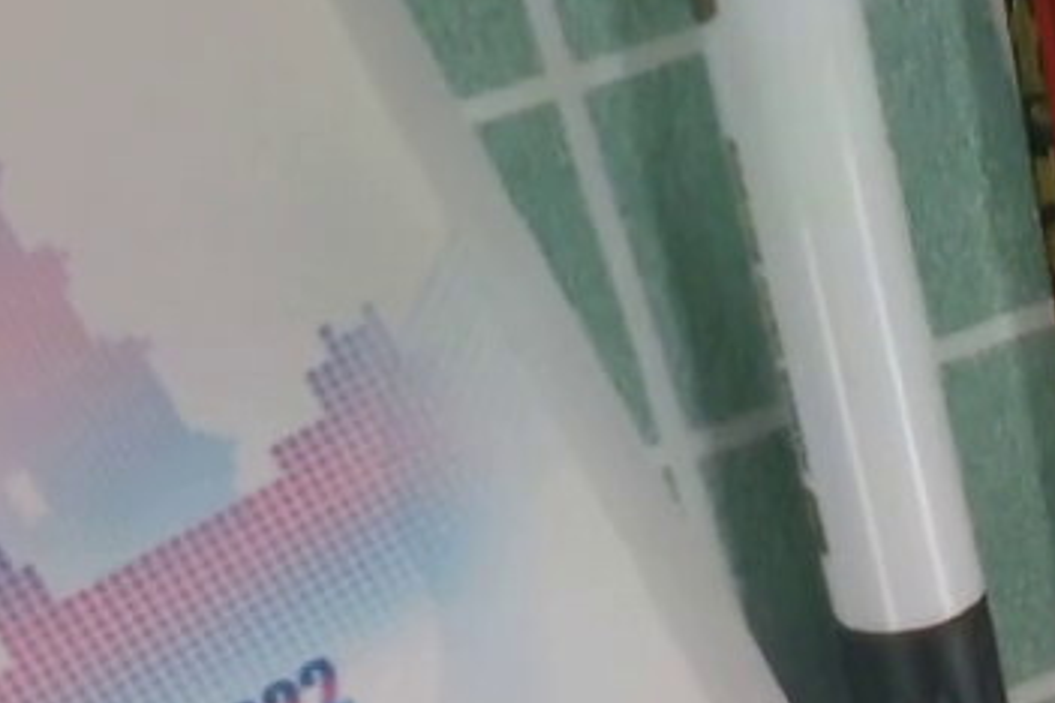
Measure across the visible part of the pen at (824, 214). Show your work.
True size ~ 1.4 cm
Edges: (751, 229), (904, 198)
Size in the image = sqrt((904 - 751)**2 + (229 - 198)**2) = 156 px
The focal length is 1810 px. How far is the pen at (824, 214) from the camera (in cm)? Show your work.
Distance from the camera = focal length * true size / size in the image = 1810 * 1.4 / 156 = 16.2 cm
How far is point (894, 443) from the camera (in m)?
0.168
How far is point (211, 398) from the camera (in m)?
0.148
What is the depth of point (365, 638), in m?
0.152
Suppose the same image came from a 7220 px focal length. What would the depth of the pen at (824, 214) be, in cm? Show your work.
Distance from the camera = focal length * true size / size in the image = 7220 * 1.4 / 156 = 64.8 cm
